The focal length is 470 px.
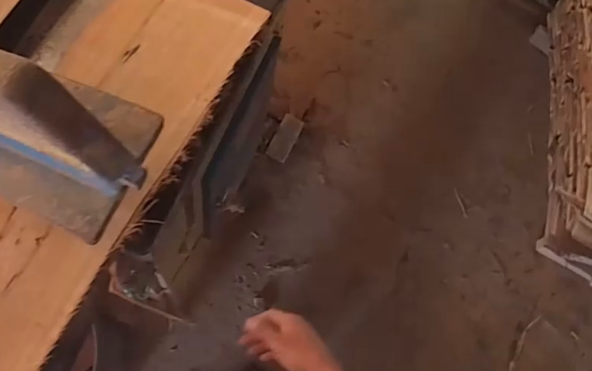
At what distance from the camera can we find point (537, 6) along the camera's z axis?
2.259m

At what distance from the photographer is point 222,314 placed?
1.478 m

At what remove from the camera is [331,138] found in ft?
5.921

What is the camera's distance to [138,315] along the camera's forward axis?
1276 mm

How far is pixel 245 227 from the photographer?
1.664 m

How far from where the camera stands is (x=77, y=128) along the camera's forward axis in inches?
17.68

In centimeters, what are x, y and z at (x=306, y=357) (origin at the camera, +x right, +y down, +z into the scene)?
(2.0, 22.3, 59.4)

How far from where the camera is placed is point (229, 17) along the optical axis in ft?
2.557

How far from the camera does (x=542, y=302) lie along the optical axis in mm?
1780

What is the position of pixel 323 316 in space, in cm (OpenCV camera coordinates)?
(10.6, 44.6, 159.7)

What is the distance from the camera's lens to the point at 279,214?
66.50 inches
